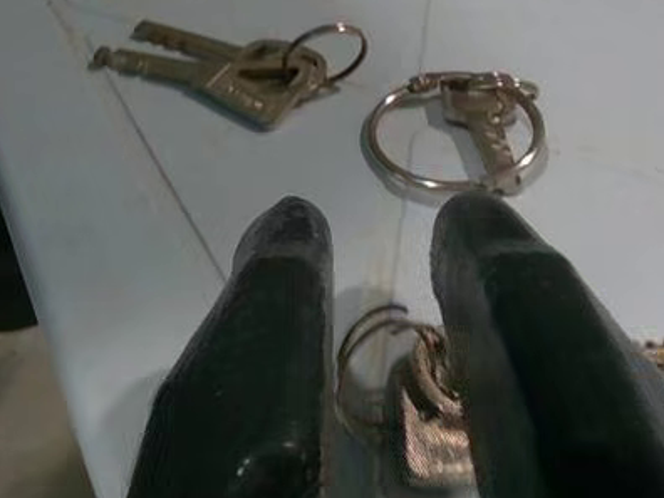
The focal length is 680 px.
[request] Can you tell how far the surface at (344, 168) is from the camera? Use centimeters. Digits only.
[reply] 15.0
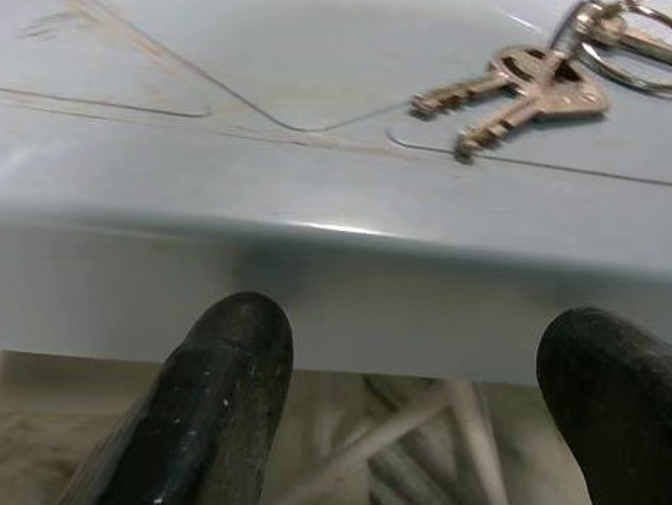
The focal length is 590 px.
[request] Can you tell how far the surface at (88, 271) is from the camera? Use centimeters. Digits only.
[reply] 11.0
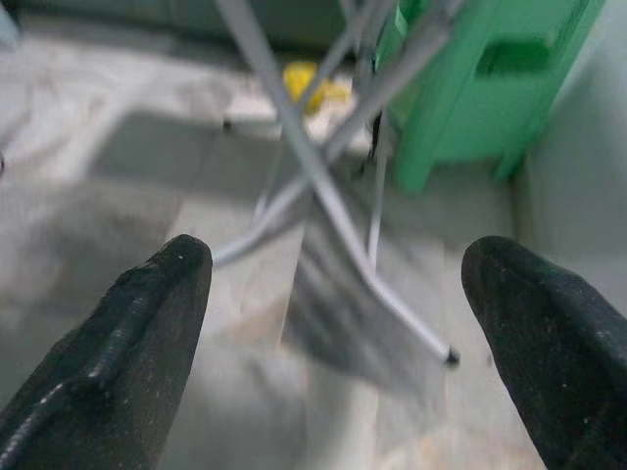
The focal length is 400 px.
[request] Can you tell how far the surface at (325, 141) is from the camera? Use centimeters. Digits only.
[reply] 53.8
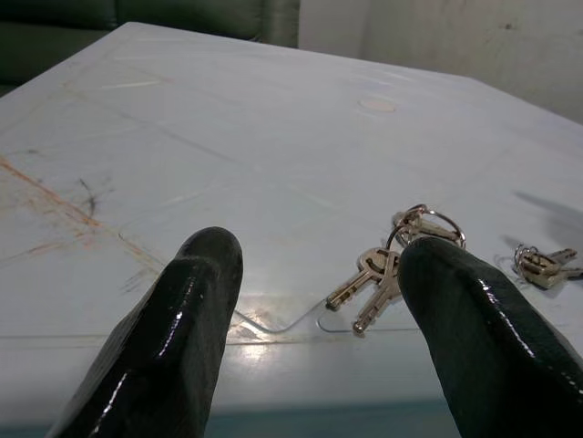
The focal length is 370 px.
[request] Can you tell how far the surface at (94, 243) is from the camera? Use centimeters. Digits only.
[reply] 18.7
